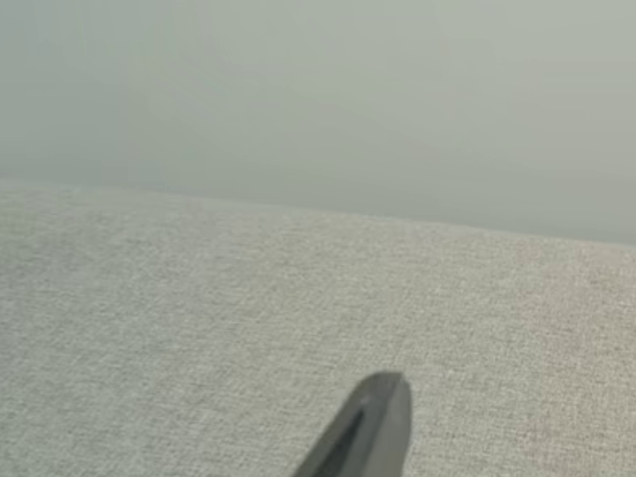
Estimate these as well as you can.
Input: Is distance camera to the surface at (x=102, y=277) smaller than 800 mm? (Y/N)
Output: Y
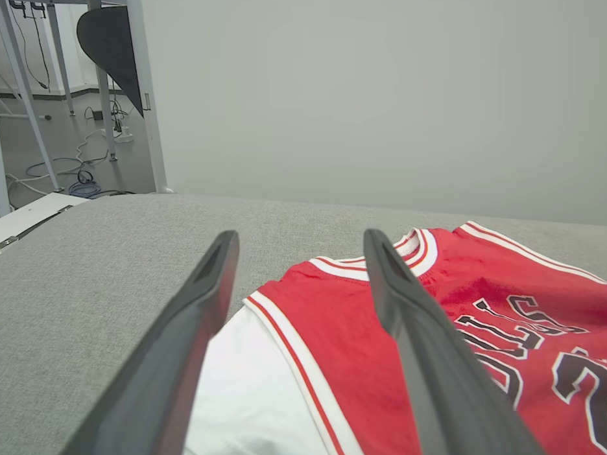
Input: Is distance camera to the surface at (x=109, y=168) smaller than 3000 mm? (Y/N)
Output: Y
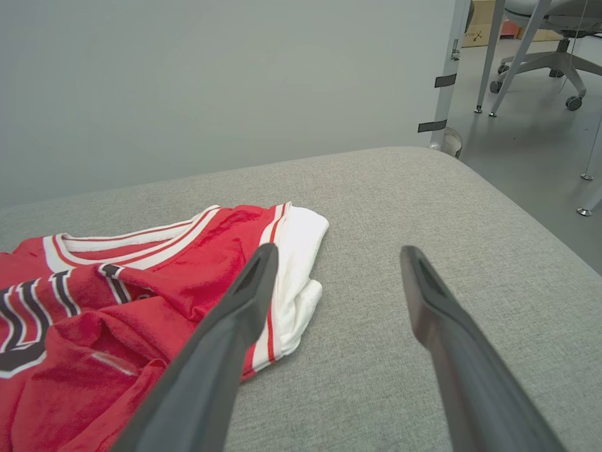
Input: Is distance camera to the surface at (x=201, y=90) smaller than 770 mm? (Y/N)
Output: Y
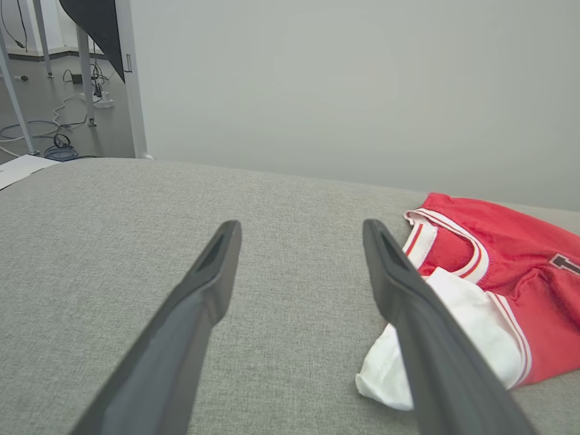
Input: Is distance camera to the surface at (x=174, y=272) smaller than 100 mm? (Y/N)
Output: N
